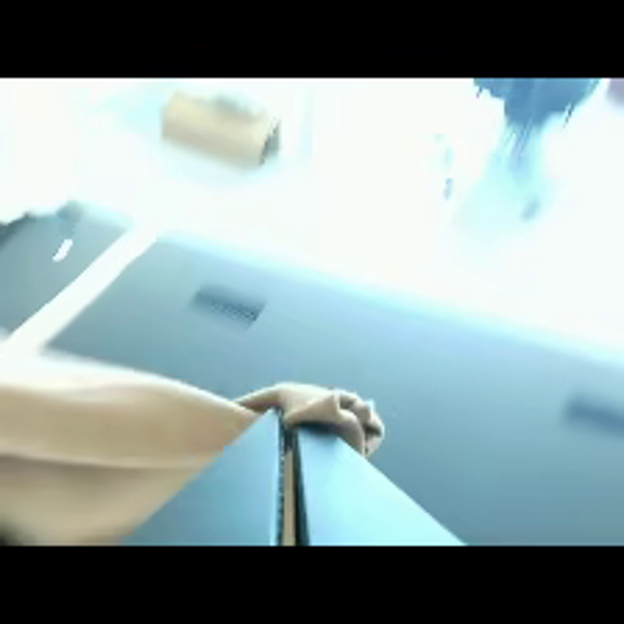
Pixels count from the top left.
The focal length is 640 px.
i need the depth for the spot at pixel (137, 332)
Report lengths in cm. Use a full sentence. The depth of the spot at pixel (137, 332) is 104.0 centimeters.
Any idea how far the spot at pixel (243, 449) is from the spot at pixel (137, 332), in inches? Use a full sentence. The estimated distance from the spot at pixel (137, 332) to the spot at pixel (243, 449) is 36.6 inches.
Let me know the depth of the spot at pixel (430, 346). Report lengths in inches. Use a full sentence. From the lens, the spot at pixel (430, 346) is about 42.0 inches away.
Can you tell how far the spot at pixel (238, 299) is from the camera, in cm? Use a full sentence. From the lens, the spot at pixel (238, 299) is about 113.3 centimeters away.
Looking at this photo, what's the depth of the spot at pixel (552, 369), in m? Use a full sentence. The spot at pixel (552, 369) appears at a camera distance of 1.045 meters.
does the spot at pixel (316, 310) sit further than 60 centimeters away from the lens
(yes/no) yes
